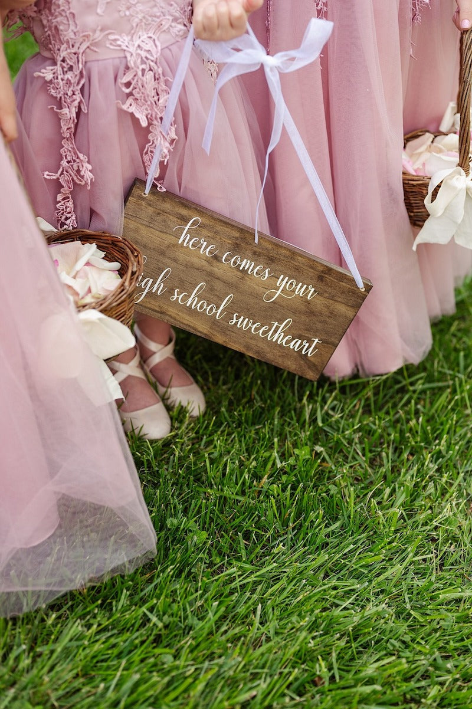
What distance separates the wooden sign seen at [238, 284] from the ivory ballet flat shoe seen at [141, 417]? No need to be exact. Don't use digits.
twenty-three centimetres

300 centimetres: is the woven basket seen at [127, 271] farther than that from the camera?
no

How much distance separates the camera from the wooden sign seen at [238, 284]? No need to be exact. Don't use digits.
one hundred twenty-seven centimetres

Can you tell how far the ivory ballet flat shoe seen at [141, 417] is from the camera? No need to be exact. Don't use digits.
one hundred thirty-six centimetres

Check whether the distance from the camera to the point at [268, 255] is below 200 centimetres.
yes

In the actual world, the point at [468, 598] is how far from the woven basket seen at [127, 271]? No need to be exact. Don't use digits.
fifty-five centimetres

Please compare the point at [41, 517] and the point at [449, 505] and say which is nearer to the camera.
the point at [41, 517]

